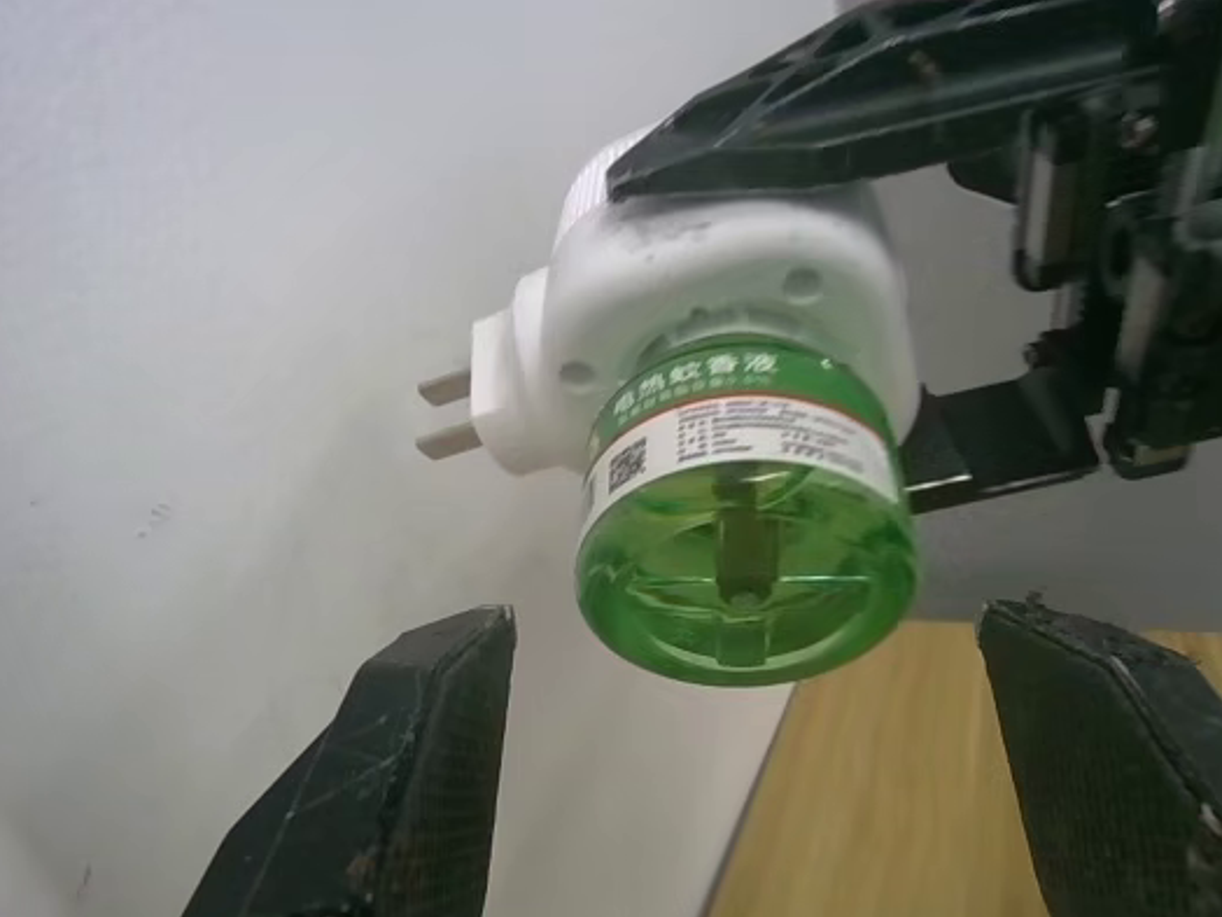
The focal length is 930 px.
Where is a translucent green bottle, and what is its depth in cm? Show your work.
Pixel: (745, 558)
Edges: (746, 337), (746, 684)
Size in pixels = 684 - 337 = 347 px
Actual size ≈ 4.4 cm
Distance from the camera = focal length * actual size / size in pixels = 930 * 4.4 / 347 = 11.8 cm
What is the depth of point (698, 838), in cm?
48.3
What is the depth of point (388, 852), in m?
0.061
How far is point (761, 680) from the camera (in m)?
0.121
